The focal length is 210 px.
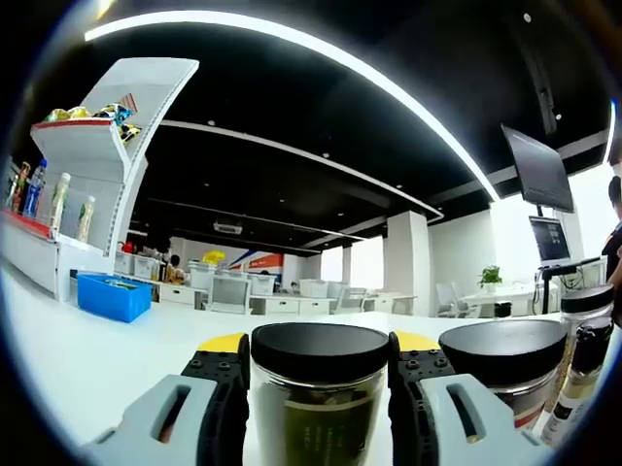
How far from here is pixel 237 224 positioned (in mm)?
5320

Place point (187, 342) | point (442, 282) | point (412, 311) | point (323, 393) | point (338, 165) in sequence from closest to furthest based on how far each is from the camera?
point (323, 393) → point (187, 342) → point (338, 165) → point (412, 311) → point (442, 282)

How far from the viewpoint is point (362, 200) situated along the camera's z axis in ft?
13.916

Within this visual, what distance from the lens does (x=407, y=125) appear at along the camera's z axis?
2.245 m

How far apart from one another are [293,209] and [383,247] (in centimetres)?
256.9

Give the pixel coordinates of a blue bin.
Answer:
(116,296)

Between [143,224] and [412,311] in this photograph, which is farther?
[143,224]

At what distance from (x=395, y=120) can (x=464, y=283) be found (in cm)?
385.0

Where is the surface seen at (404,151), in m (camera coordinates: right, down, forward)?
(1.321, -1.299, 2.751)

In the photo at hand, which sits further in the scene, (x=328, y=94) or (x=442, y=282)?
(x=442, y=282)

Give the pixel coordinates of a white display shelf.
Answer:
[91, 154]

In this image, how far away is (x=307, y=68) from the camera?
62.46 inches

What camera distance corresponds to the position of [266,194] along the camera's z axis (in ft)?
13.288

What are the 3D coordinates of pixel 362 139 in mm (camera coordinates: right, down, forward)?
(626, -1368, 2602)

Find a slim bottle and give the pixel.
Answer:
(583, 340)

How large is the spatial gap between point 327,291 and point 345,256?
367.2 cm

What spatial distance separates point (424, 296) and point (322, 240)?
3.222 m

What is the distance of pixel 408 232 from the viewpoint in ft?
13.558

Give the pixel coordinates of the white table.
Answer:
[58, 359]

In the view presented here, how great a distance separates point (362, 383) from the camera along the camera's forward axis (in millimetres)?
76

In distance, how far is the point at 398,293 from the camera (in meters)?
3.671
